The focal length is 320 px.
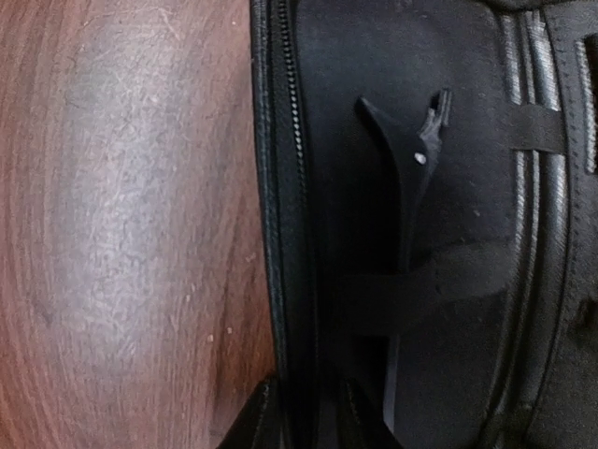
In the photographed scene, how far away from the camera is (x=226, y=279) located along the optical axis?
3.47 inches

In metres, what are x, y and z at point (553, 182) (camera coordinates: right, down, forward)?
(0.101, -0.016, 0.100)

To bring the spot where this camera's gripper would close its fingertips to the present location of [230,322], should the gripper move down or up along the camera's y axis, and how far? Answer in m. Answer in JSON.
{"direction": "up", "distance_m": 0.025}

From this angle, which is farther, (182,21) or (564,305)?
(564,305)

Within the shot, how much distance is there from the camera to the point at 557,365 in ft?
0.344

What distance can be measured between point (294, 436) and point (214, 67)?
12.1 centimetres

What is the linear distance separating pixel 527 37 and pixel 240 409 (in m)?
0.182

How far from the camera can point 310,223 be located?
8.9 cm

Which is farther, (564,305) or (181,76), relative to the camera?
(564,305)

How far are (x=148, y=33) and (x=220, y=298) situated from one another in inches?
3.26

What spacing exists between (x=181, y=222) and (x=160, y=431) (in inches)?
3.01

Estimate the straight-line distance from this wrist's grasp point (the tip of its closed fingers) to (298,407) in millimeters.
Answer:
7

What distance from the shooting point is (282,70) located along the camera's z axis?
82mm

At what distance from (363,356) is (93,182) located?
9.9 cm

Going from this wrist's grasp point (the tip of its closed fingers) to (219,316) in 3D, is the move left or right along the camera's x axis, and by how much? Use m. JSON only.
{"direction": "left", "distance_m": 0.027}

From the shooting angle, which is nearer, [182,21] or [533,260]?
[182,21]

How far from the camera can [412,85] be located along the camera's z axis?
89mm

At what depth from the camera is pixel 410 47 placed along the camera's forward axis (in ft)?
0.289

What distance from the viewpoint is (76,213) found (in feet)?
0.251

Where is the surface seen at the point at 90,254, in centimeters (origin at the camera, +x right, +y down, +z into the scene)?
(-6.3, 0.9, 7.9)

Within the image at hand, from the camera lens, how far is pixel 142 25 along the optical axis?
0.244ft

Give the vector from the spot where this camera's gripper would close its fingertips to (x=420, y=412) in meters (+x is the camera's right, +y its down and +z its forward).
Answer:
(0.044, 0.020, 0.012)

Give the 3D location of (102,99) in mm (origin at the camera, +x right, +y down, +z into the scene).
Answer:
(-59, -36, 75)

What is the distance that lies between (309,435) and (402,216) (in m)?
0.080

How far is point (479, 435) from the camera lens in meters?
0.111
